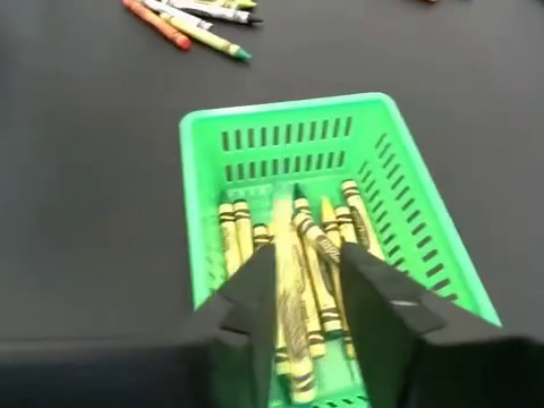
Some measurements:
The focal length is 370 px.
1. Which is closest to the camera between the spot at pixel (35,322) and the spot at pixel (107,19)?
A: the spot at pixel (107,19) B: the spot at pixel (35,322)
B
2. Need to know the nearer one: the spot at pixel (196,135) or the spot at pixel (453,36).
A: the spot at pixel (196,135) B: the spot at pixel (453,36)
A
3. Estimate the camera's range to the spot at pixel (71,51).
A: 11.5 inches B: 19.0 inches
A
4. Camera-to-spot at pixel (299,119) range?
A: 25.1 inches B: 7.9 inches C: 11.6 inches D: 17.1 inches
B
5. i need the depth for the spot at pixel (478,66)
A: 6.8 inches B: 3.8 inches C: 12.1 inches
C
